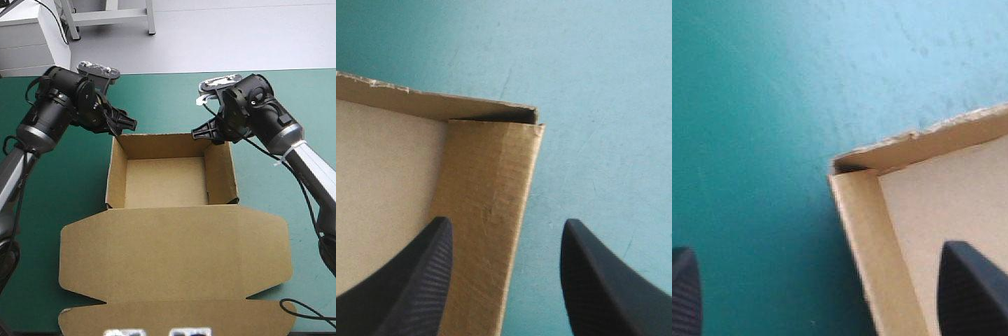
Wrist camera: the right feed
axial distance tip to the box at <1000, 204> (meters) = 0.151
